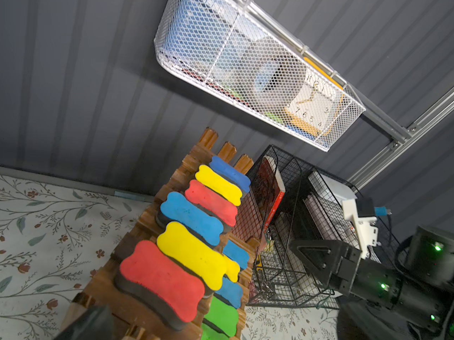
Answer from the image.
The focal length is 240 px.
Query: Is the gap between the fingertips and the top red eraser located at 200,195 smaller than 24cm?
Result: Yep
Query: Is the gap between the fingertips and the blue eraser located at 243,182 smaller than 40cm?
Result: Yep
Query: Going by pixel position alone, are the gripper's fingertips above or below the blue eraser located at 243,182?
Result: Below
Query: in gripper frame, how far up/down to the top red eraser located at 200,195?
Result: 2.4cm down
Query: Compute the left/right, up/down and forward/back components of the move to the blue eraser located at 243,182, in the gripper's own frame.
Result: 2.6cm right, then 3.2cm down, then 17.4cm forward
